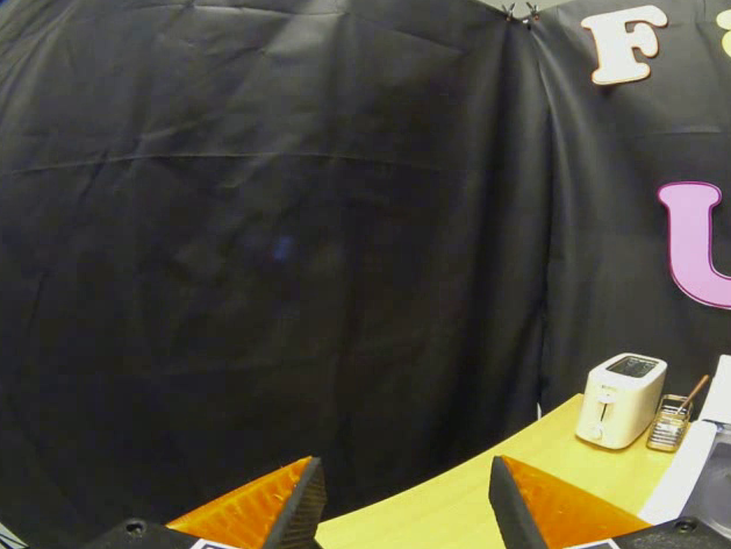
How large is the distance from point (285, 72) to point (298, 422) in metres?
0.73

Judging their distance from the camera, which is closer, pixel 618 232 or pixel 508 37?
pixel 618 232

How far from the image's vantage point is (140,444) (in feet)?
1.64

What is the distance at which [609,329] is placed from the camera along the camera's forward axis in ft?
2.48

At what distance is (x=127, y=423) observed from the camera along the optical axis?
492 millimetres

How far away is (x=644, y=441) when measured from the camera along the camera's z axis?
0.51 metres

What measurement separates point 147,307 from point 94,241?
0.15 meters

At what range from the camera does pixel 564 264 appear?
868mm

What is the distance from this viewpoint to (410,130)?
71.1cm

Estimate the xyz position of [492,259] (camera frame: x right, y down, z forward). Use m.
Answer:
(0.307, -0.043, 0.863)

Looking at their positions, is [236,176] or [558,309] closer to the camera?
[236,176]

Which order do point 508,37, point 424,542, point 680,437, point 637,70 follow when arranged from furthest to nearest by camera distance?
point 508,37
point 637,70
point 680,437
point 424,542

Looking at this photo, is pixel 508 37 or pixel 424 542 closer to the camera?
pixel 424 542

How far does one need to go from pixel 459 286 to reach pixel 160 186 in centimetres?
62.3

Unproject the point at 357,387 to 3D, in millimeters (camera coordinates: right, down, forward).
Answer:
(-19, 244, 677)

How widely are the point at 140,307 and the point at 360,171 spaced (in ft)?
1.54

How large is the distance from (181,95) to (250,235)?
31.6 centimetres

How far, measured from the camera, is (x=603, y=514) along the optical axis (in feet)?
0.23

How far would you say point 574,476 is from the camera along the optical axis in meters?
0.46

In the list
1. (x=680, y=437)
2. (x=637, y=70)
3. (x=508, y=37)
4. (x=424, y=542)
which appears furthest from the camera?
(x=508, y=37)

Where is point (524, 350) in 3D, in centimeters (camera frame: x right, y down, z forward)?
(43.0, 23.3, 91.8)

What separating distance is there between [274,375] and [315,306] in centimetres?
15.4

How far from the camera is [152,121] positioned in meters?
0.50
